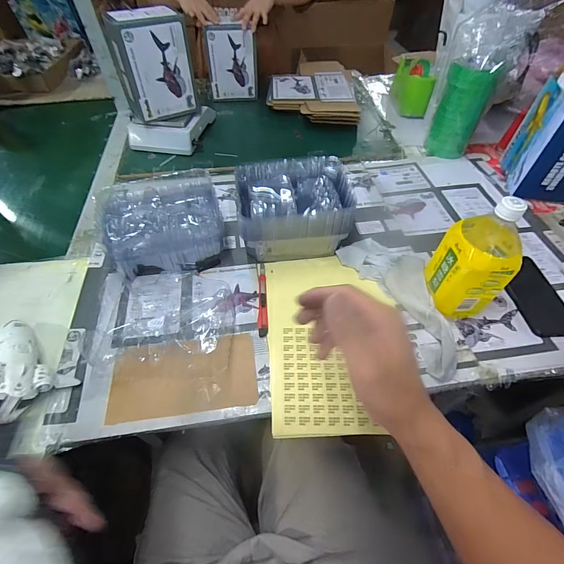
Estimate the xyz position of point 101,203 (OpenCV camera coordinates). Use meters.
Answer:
(-0.332, -0.145, 0.566)

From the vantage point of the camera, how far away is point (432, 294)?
52.8 cm

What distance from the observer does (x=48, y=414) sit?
16.60 inches

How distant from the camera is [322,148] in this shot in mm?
884

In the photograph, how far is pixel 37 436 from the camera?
0.41 metres

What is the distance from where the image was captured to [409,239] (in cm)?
64.9

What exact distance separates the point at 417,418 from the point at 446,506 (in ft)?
0.33

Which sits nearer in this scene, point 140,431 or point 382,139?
point 140,431

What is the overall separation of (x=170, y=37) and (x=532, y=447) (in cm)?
101.5

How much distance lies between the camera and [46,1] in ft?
3.75

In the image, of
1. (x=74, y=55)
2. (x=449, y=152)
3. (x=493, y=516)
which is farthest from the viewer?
(x=74, y=55)

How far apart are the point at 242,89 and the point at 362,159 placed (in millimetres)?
481

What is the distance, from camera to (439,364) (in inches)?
18.64

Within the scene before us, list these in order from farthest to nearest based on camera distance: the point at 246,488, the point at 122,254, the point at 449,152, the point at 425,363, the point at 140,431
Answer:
the point at 449,152 > the point at 246,488 > the point at 122,254 > the point at 425,363 > the point at 140,431

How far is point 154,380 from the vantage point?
46.1 cm

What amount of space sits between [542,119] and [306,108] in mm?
554

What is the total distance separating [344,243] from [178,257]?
32.5 centimetres

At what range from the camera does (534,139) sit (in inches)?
26.87

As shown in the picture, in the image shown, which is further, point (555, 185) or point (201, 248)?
point (555, 185)

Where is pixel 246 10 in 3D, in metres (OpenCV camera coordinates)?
(-0.107, -0.805, 0.919)

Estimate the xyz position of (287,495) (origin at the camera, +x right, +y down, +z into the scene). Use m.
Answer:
(0.008, 0.359, 0.537)

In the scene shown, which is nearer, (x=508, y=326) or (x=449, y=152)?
(x=508, y=326)

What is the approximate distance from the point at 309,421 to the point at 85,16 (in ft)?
3.51
